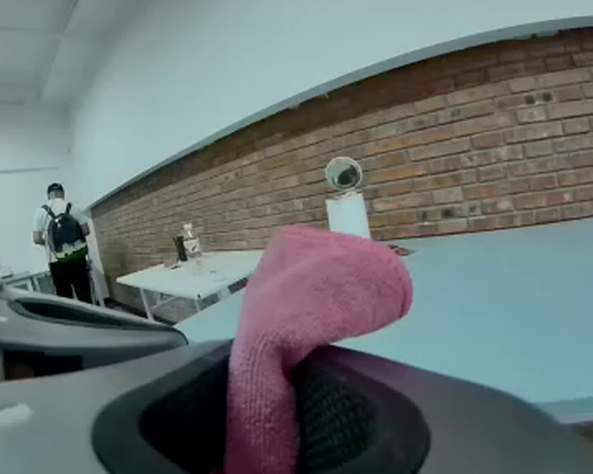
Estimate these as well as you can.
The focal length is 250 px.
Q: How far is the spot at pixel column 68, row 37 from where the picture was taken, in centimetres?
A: 147.5cm.
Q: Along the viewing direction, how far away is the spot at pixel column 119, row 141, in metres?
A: 1.802m.
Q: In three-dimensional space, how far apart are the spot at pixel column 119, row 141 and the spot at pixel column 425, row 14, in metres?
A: 2.354m.
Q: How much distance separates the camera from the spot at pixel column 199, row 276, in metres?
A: 0.981m.
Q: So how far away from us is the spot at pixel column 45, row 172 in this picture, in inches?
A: 95.8in.
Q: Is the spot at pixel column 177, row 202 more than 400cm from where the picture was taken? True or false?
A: False.
